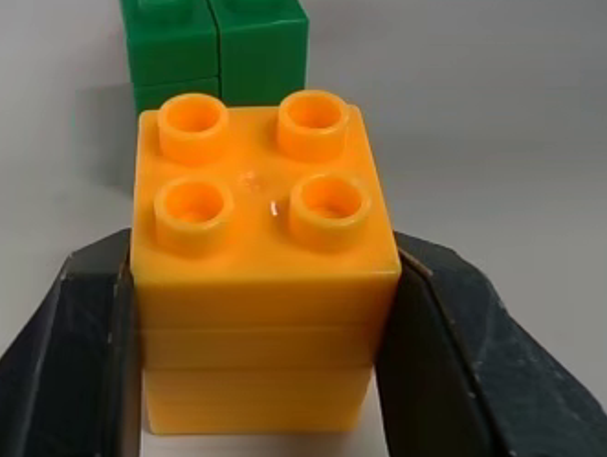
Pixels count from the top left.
How far would I have to move to get from the studded yellow-orange cube near column 263, row 256 to the spot at pixel column 375, row 276 in a straight line? Answer in m. Answer in JSON.
Answer: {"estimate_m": 0.013}
What's the depth of the studded yellow-orange cube near column 263, row 256 in this frame? Answer in m. Answer in JSON.
Answer: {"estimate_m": 0.083}
depth of the spot at pixel column 263, row 353
Answer in m. Answer in JSON.
Answer: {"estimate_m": 0.092}
Say whether the spot at pixel column 375, row 276 is located less than 0.1 m from the camera that shot this. Answer in JSON.
Answer: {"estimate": true}
What is the distance between the camera and the spot at pixel column 336, row 151? Answer in m. Answer in JSON.
Answer: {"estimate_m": 0.094}
need distance the spot at pixel column 263, row 353 to the spot at pixel column 147, row 452
Answer in m. Answer in JSON.
Answer: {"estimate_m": 0.020}
Range to the spot at pixel column 0, row 278? Answer in m. Answer in JSON.
Answer: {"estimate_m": 0.118}
Give the depth of the spot at pixel column 147, row 452 relative to the camera. Answer in m. Answer in JSON.
Answer: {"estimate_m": 0.092}
